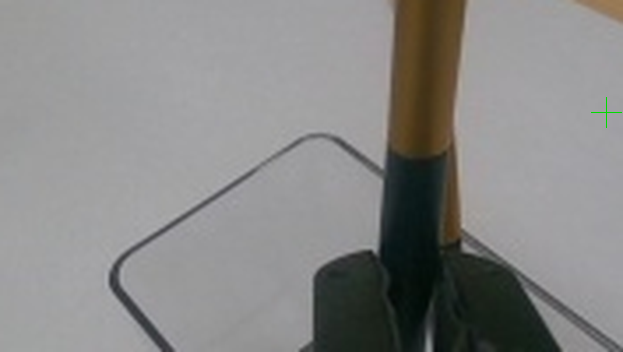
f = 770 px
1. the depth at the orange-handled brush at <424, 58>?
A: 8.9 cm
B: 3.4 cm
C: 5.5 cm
A
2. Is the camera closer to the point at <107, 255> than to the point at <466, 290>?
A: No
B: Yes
A
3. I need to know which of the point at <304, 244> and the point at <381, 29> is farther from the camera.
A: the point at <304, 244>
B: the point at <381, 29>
B
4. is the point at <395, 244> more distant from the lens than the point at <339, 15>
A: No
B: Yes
A
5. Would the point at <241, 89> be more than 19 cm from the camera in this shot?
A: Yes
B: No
A
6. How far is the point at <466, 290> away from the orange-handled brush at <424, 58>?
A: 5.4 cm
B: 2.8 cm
B
